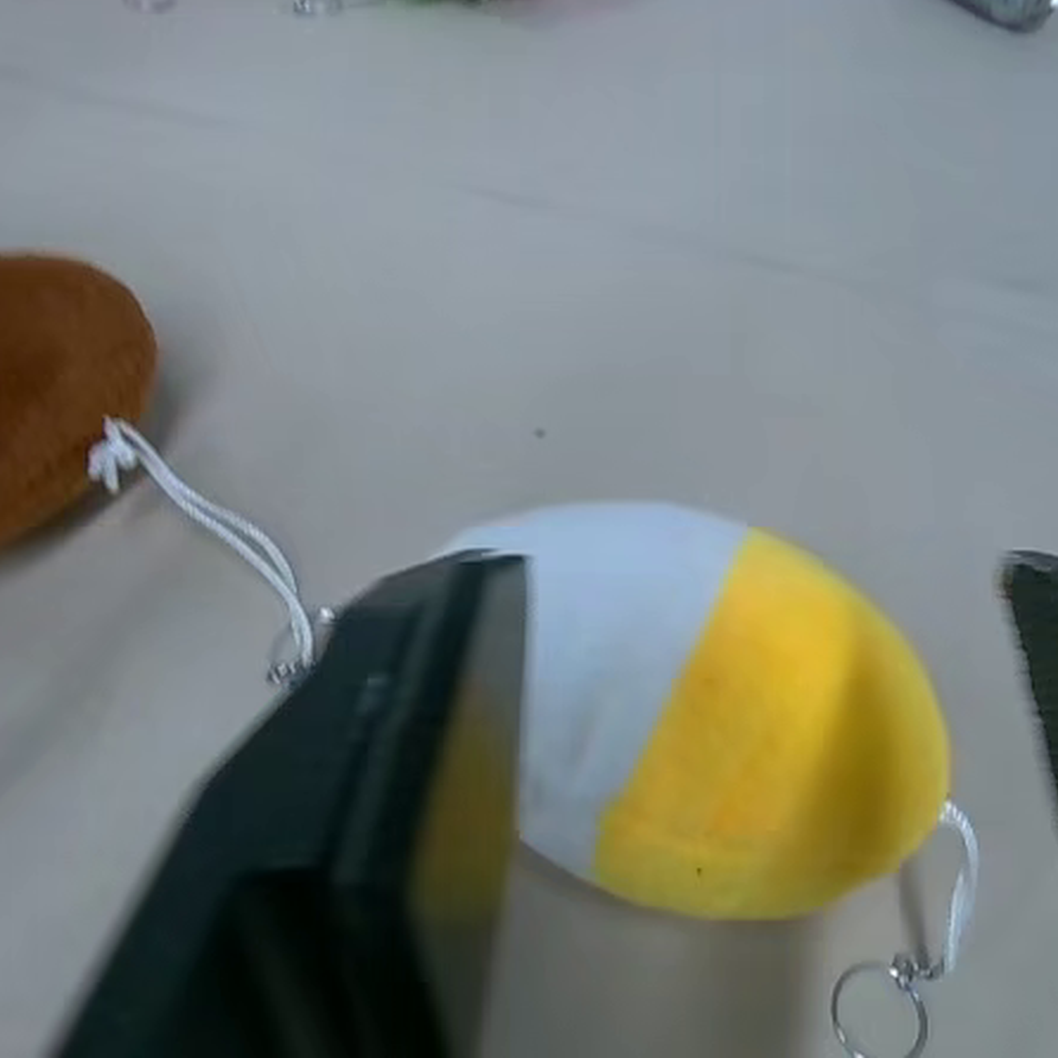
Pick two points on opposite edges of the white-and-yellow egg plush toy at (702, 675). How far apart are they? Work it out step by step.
True span: about 6.4 cm
Endpoints: (652, 504), (773, 916)
Span in pixels = sqrt((773 - 652)^2 + (916 - 504)^2) = 429 px
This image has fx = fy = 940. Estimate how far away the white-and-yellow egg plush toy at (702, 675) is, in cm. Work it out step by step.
Depth = focal length * true span / span in pixels = 940 * 6.4 / 429 = 14.0 cm
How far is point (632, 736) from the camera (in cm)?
13.0
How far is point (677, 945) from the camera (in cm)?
14.8
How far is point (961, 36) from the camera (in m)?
0.505
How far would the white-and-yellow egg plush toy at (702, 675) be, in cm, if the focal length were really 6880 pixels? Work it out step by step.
Depth = focal length * true span / span in pixels = 6880 * 6.4 / 429 = 102.6 cm
